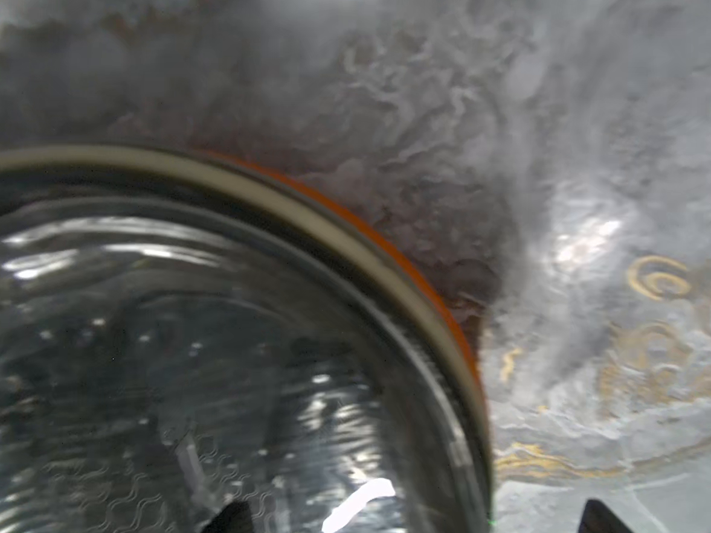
Estimate the camera's range to the surface at (133, 463). I need it in mm. Just the number. 110
Let me know whether the surface at (42, 77) is farther from the camera than 200 millimetres. no
Need the farther of the surface at (10, 490) and the surface at (402, 43) from the camera. surface at (10, 490)
